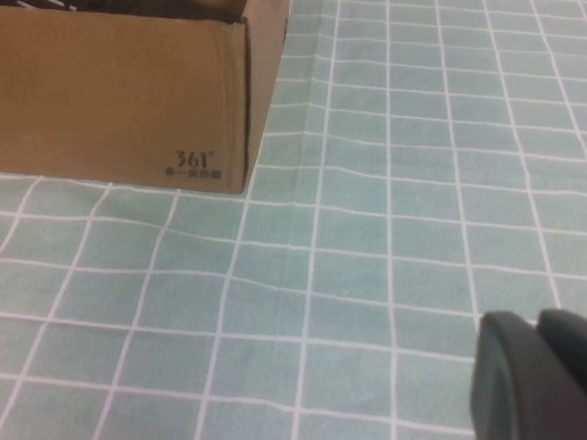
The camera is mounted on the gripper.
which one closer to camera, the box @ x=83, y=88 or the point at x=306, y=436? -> The closer one is the point at x=306, y=436.
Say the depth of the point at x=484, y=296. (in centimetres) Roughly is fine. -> It's 40 centimetres away.
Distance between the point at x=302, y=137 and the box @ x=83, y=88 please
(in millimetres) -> Approximately 169 millimetres.
